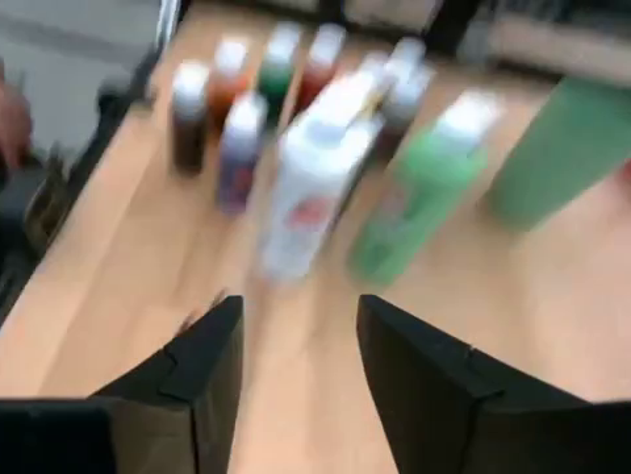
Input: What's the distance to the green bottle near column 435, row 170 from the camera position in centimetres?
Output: 26.5
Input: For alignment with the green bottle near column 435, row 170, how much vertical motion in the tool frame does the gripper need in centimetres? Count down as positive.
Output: -0.3
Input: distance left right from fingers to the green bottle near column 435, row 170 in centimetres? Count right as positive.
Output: 10.0
